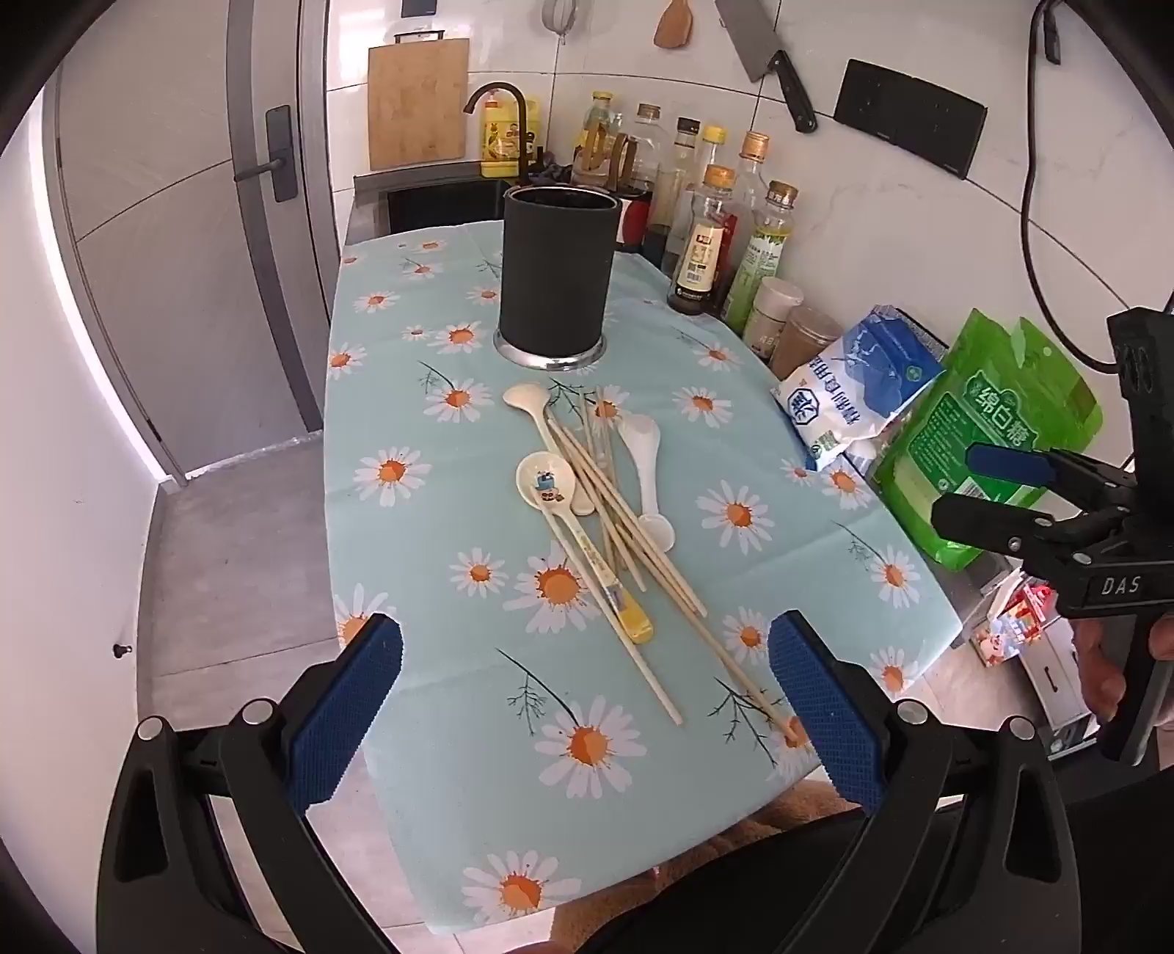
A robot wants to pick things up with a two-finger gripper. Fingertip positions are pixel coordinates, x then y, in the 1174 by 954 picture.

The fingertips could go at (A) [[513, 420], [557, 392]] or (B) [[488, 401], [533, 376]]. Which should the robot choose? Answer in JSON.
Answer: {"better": "A", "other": "slips"}

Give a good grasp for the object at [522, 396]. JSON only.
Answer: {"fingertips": [[513, 421], [558, 395]]}

